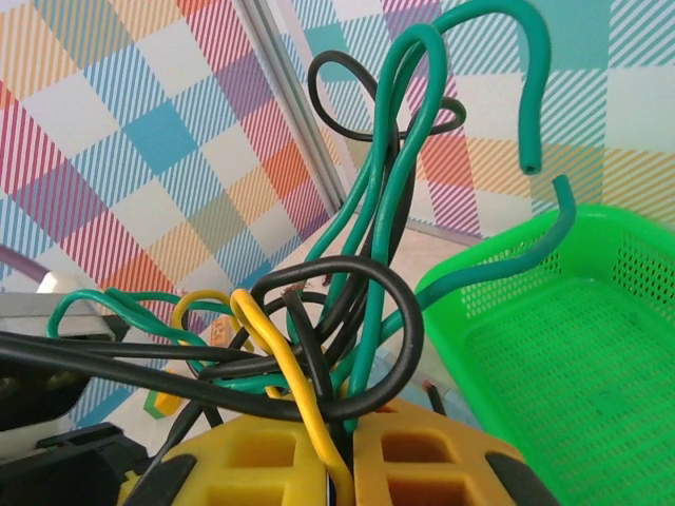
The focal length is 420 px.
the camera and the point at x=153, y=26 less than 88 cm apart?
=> Yes.
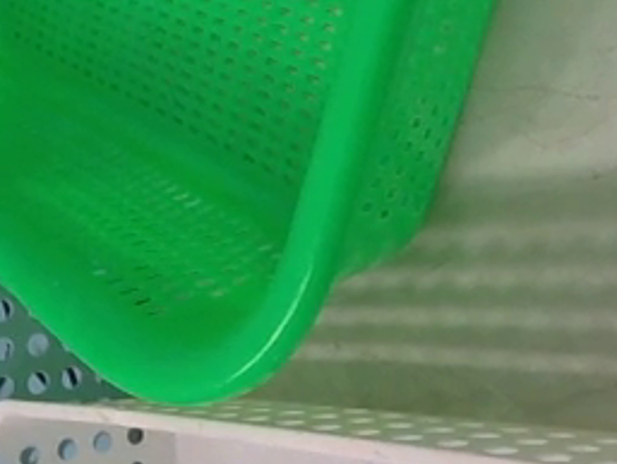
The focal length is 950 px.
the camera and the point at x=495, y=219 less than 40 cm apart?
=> Yes.
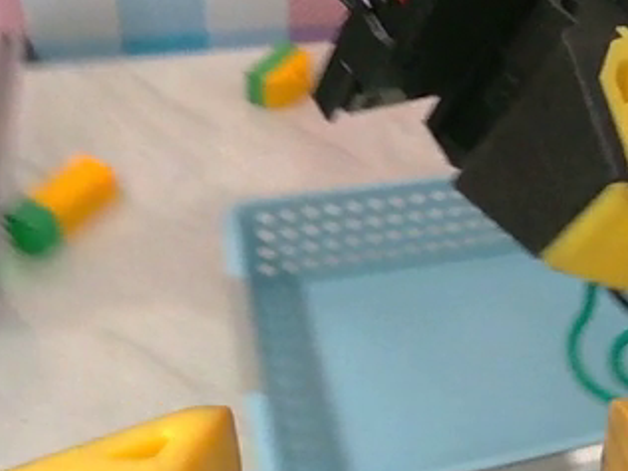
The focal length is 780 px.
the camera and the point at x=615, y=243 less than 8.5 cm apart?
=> No.
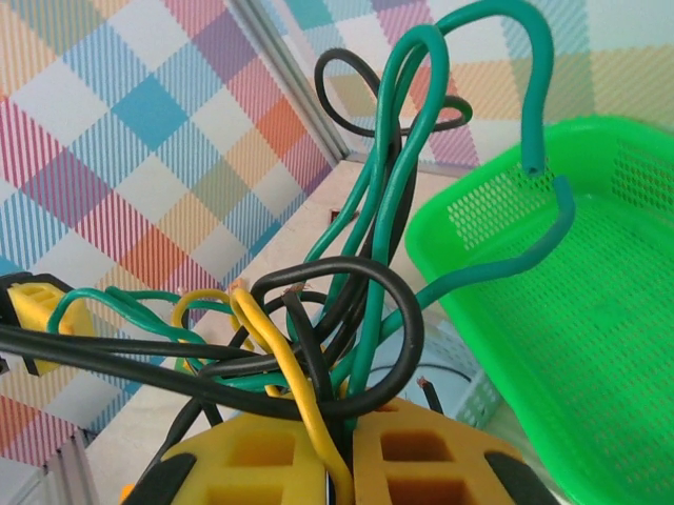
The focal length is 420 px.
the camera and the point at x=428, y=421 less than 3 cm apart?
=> No.
